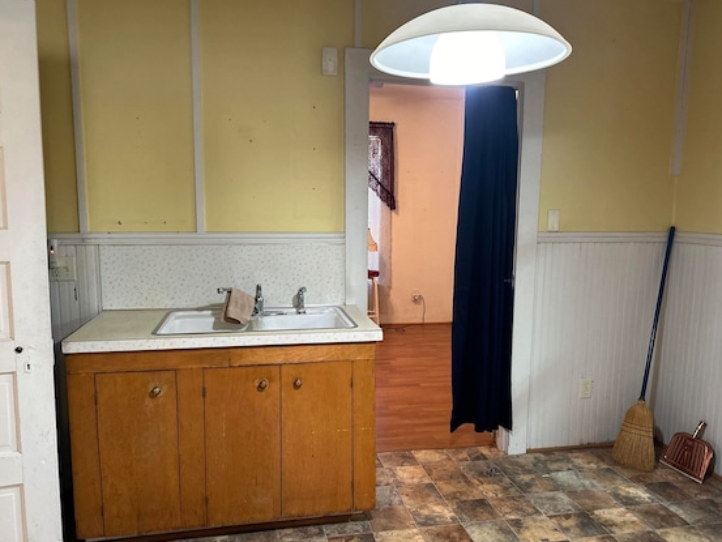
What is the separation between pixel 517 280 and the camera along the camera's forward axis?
306 cm

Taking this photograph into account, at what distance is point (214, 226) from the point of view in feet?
8.96

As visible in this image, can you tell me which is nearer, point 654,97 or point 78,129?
point 78,129

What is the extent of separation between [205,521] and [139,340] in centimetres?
81

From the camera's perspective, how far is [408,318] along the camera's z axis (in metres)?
6.41

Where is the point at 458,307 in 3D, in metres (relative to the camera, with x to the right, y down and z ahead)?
(0.55, 0.21, 3.12)

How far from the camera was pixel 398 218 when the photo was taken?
6.25m

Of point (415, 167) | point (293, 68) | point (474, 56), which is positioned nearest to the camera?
point (474, 56)

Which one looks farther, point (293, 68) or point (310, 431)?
point (293, 68)

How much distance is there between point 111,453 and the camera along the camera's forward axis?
2.17m

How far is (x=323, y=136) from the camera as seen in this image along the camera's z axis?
110 inches

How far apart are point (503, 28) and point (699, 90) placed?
2.54 metres

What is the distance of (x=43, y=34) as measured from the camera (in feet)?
8.25

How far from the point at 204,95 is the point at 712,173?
2.66 m

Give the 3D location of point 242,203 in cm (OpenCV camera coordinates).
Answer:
(-59, -34, 275)

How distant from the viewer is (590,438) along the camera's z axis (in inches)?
128

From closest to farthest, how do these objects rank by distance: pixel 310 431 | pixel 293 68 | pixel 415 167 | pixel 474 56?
pixel 474 56
pixel 310 431
pixel 293 68
pixel 415 167

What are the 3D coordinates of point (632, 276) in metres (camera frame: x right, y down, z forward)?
(1.59, 0.03, 3.21)

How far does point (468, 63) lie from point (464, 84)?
0.33ft

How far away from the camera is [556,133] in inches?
120

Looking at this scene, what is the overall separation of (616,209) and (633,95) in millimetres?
638

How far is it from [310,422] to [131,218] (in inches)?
51.1
